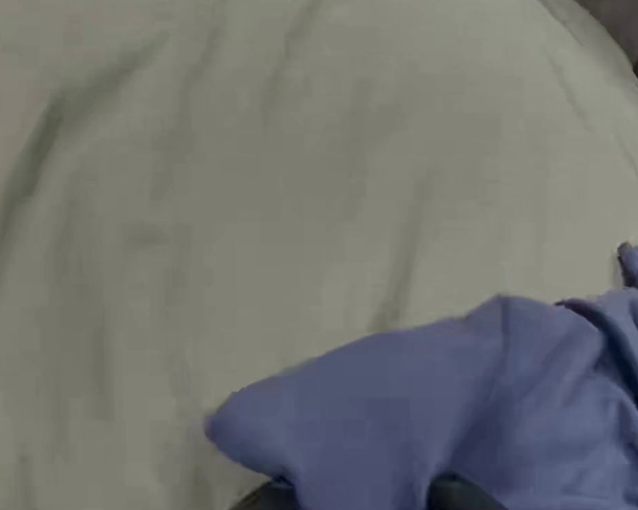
| the spot at pixel [433, 164] depth | 213mm. |
| distance camera to the spot at pixel [263, 101] | 194mm. |
| the spot at pixel [152, 329] camera distance | 125mm. |
| est. distance the spot at pixel [282, 22] to the spot at pixel [263, 101] | 93mm. |
| the spot at pixel [130, 211] distance from lens | 143mm. |
| the spot at pixel [129, 108] distance from lens | 167mm. |
| lens-to-spot at pixel [282, 22] distance | 241mm. |
| distance camera to the spot at pixel [219, 375] | 124mm. |
